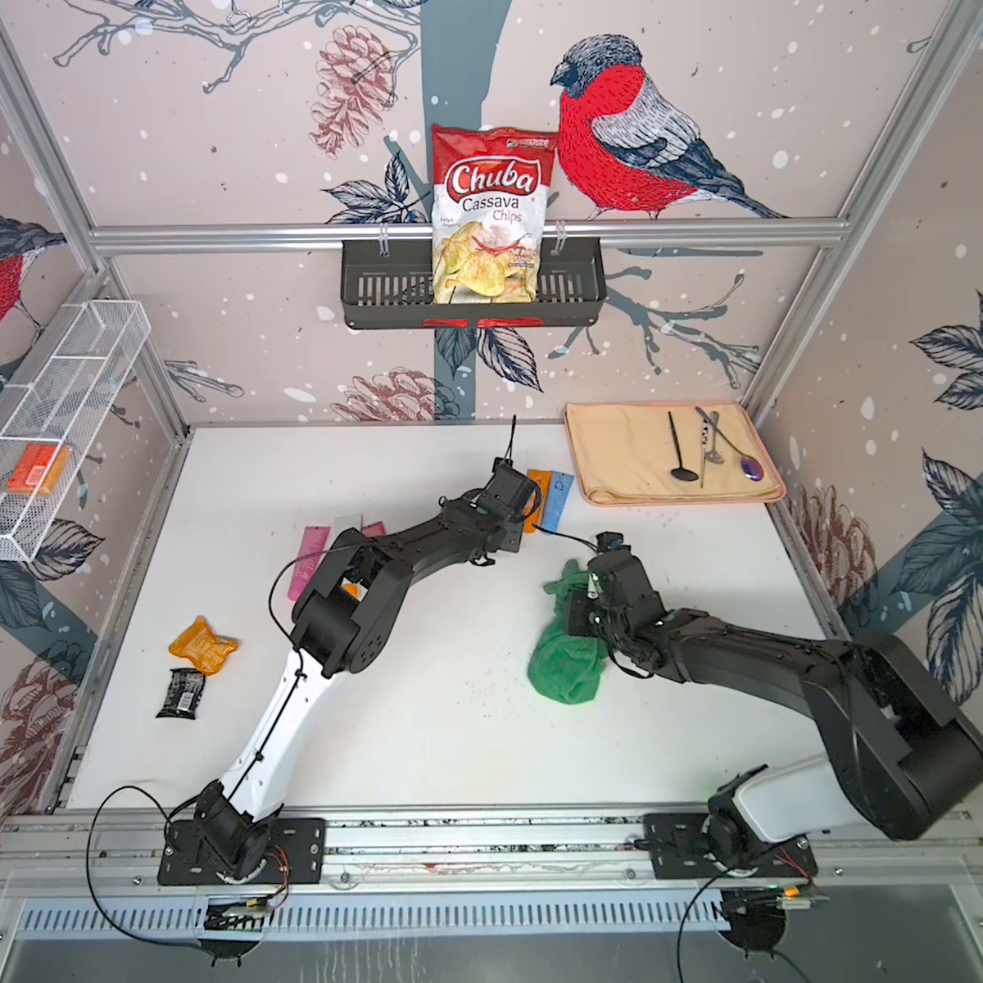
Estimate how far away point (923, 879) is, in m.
0.731
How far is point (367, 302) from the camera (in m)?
0.947
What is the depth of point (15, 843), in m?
0.765
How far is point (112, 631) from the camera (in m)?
1.003
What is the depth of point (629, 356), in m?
1.175
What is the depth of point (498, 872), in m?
0.737
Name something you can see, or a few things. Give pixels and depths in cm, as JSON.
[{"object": "black spoon", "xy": [683, 473], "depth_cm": 113.5}, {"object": "pink tray", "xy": [685, 452], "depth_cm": 117.5}, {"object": "Chuba cassava chips bag", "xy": [490, 186], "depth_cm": 86.4}, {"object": "patterned handle utensil", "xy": [706, 423], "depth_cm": 122.4}, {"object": "beige folded cloth", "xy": [623, 452], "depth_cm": 118.3}, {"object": "iridescent purple spoon", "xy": [753, 470], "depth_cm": 114.2}]
